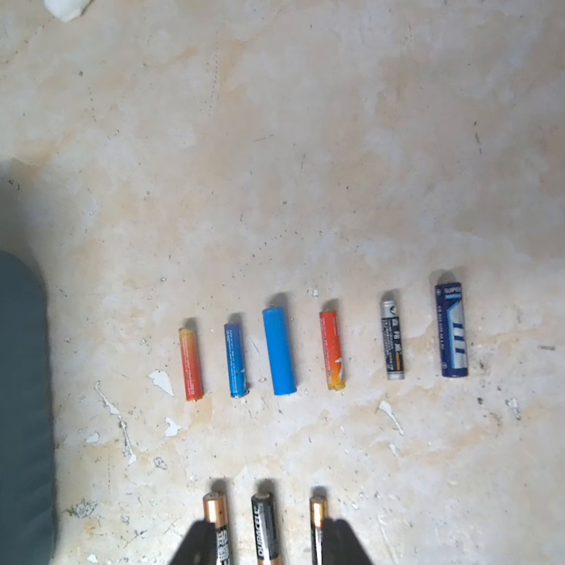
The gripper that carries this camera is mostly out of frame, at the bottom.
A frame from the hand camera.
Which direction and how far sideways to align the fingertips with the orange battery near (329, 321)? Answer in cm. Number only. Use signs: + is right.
4.4
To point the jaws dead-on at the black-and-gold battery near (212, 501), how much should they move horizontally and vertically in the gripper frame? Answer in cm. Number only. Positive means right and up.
-2.5, -10.4
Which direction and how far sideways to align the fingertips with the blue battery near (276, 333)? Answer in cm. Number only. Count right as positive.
1.4
